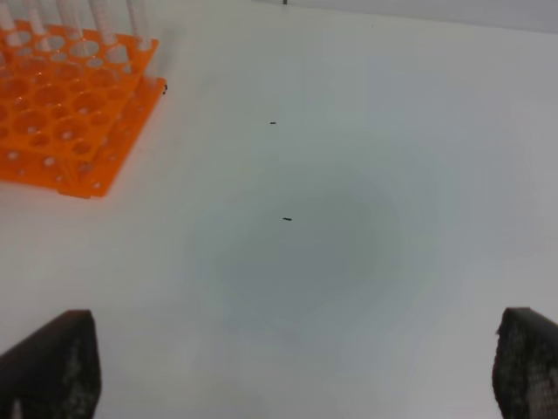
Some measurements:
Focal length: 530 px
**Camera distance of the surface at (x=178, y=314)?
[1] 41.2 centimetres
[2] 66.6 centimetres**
[1] 41.2 centimetres

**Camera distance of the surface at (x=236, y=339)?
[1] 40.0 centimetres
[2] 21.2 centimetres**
[1] 40.0 centimetres

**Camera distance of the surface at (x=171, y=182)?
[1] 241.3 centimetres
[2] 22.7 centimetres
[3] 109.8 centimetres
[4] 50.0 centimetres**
[4] 50.0 centimetres

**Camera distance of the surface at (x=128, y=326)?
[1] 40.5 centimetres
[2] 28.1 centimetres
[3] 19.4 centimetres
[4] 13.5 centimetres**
[1] 40.5 centimetres

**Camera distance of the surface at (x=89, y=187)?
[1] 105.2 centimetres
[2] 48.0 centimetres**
[2] 48.0 centimetres

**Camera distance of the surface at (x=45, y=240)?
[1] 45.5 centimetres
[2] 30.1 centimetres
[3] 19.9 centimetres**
[1] 45.5 centimetres

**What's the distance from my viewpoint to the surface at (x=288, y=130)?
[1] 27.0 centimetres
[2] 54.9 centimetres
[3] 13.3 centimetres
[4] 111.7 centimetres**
[2] 54.9 centimetres

